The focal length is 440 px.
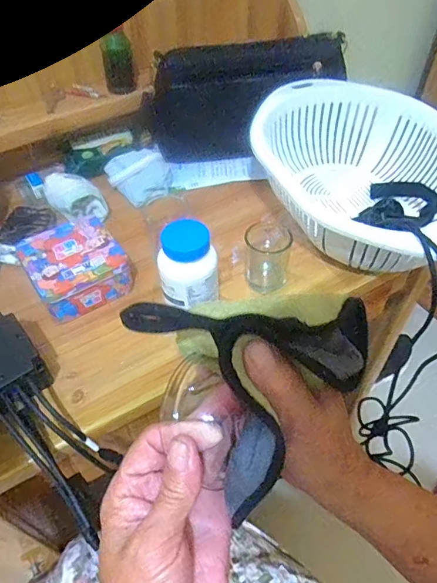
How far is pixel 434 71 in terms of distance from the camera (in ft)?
3.157

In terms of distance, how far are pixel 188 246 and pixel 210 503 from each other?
23.0 cm

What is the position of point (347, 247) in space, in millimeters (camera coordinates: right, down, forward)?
(137, -46, 468)

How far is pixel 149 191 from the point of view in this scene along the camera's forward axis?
0.612 meters

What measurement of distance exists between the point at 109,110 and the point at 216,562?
551 millimetres

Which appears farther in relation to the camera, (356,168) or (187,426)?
(356,168)

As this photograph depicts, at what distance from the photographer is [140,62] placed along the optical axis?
66.3cm

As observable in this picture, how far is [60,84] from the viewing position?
2.035 ft

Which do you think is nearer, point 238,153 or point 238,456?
point 238,456

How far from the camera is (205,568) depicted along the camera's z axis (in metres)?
0.253

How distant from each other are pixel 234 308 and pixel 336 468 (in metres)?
0.116

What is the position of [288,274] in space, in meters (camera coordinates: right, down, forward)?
(0.085, -0.020, 0.538)

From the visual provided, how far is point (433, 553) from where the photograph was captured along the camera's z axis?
0.280 meters

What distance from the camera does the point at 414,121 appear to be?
58.1 cm

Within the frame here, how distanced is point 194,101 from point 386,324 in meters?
0.500

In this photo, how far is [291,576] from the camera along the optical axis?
0.479 meters

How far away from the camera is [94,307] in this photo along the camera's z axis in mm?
500

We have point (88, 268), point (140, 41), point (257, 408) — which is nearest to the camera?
point (257, 408)

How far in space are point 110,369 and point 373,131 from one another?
1.576 feet

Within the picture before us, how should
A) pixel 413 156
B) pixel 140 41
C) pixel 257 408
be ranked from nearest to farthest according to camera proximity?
pixel 257 408 → pixel 413 156 → pixel 140 41

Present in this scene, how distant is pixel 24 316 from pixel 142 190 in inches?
9.17

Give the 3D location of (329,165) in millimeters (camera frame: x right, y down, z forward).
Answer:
(161, -184, 642)

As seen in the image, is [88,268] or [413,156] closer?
[88,268]
